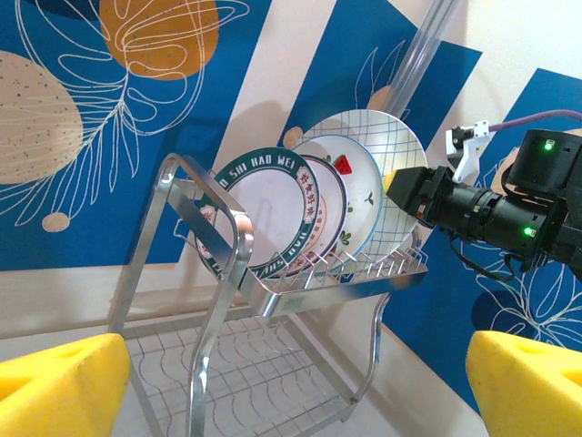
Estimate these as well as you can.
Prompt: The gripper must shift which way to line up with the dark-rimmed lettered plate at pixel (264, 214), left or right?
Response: left

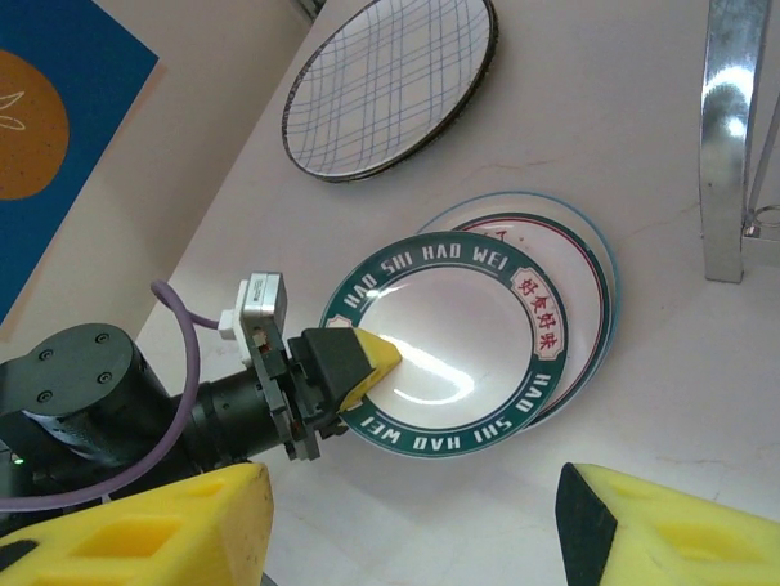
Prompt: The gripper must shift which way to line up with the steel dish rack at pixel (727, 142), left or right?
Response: right

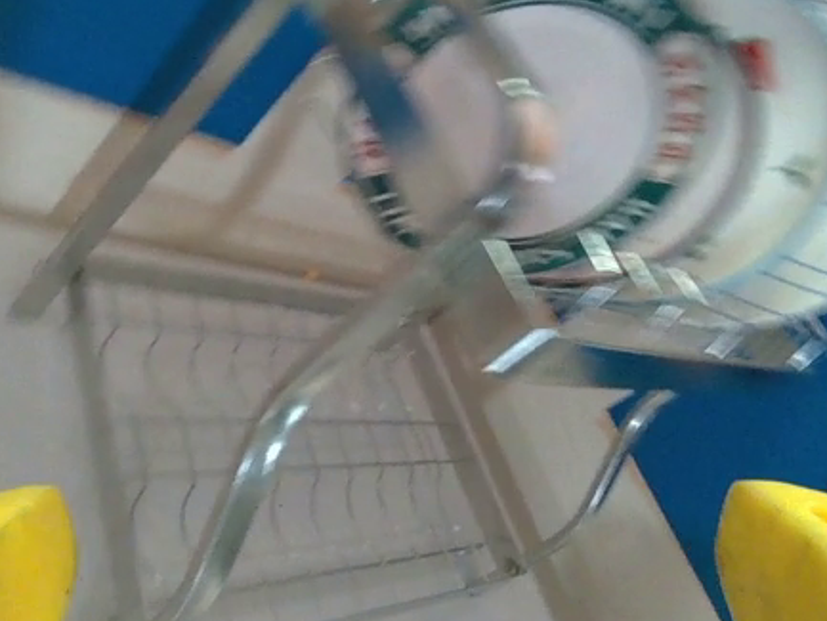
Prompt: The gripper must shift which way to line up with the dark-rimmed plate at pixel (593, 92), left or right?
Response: right

